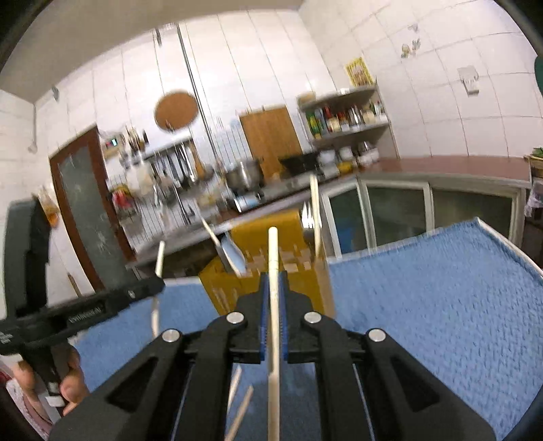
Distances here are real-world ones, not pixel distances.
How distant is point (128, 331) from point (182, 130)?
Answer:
The distance separating point (182, 130) and point (128, 331) is roughly 148.2cm.
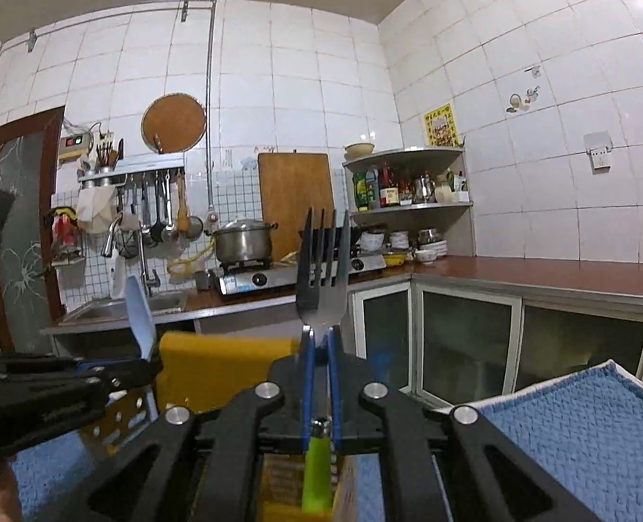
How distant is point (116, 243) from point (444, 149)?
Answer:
The distance separating point (444, 149) and point (116, 243) is roughly 180.5cm.
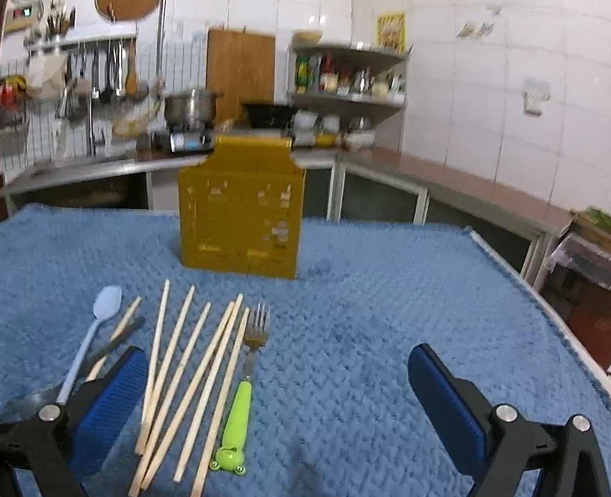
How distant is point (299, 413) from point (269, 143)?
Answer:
The distance separating point (269, 143) and point (299, 413) is roughly 33.1cm.
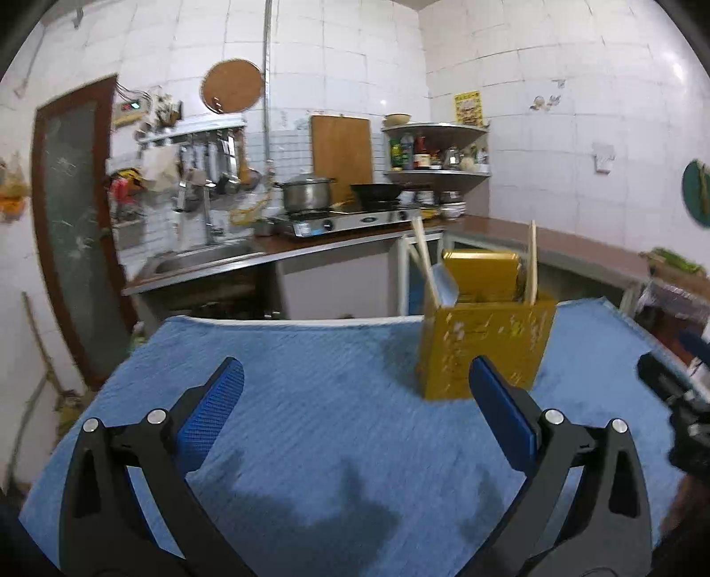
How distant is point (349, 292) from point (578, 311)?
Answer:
The distance separating point (578, 311) and point (349, 292) is roughly 99.4cm.
